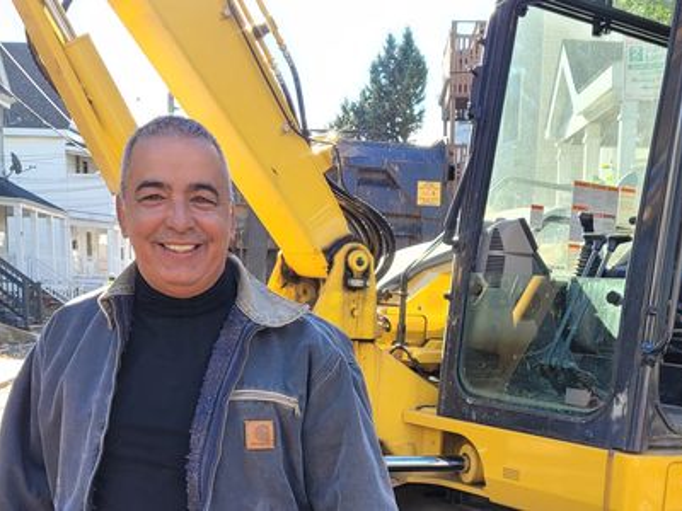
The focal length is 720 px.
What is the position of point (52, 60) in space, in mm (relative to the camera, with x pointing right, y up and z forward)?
(-1541, 1047, 4022)

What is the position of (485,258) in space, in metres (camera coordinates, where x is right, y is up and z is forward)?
(0.62, -0.01, 3.06)

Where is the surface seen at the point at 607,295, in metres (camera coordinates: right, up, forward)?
(1.04, -0.16, 2.75)

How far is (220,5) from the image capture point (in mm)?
3262

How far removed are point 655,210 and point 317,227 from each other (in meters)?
1.53

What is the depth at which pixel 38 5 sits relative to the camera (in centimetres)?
390

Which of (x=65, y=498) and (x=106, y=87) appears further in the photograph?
(x=106, y=87)

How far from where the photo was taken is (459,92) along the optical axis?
8.18 metres

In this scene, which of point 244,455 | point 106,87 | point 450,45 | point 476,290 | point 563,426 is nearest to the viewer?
point 244,455

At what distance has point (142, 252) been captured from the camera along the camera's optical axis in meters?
1.49

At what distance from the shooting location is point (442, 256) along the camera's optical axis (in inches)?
175

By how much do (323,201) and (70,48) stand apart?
164cm

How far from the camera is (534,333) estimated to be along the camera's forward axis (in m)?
3.04

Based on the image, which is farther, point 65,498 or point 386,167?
point 386,167

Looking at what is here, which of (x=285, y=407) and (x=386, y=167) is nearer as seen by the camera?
(x=285, y=407)

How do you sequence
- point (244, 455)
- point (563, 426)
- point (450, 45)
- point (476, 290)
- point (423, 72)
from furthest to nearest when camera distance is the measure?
point (423, 72)
point (450, 45)
point (476, 290)
point (563, 426)
point (244, 455)

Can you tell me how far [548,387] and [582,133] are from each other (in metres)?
1.16

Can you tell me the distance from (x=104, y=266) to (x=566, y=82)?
28.1 metres

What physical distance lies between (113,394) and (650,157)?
6.39 ft

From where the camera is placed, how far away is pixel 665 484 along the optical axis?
237cm

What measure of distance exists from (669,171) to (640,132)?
53cm

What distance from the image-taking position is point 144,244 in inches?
58.2

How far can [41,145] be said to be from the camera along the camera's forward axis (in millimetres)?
27707
